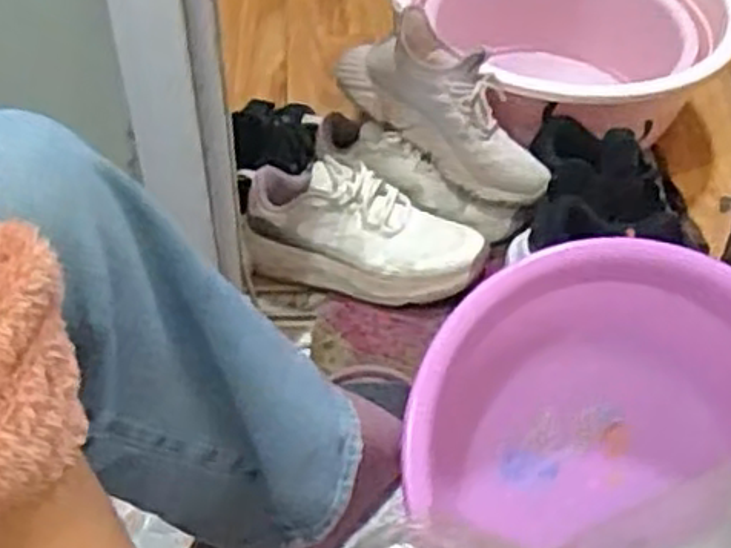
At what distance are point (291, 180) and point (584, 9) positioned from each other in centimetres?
47.7

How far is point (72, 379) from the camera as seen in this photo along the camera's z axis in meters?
0.385

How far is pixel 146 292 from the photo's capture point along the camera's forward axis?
51.6 centimetres

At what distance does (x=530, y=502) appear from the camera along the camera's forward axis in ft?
2.591

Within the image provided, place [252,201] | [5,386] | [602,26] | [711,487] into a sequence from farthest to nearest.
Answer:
[602,26] → [252,201] → [711,487] → [5,386]

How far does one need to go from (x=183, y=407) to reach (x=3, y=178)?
0.180 metres

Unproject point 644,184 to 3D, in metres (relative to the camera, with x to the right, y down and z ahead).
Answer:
(0.273, -0.087, 0.968)

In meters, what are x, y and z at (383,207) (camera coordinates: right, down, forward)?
(0.017, -0.065, 0.964)

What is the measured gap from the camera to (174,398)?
559 millimetres

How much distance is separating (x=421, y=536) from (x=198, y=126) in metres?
0.352

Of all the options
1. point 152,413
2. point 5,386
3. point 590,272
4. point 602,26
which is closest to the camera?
point 5,386

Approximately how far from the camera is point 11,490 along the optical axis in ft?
1.155

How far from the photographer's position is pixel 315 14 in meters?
1.352

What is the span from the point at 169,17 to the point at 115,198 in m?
0.243

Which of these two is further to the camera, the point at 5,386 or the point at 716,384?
the point at 716,384

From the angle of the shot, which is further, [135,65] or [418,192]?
[418,192]

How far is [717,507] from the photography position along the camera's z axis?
0.610 m

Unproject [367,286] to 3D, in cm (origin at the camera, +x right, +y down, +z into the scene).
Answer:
(0.2, 1.2, 96.5)

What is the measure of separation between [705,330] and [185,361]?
1.466ft

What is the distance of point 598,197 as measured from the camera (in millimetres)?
960

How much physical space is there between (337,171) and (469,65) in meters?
0.163

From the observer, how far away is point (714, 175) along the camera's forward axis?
3.746 ft

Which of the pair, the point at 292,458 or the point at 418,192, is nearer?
the point at 292,458
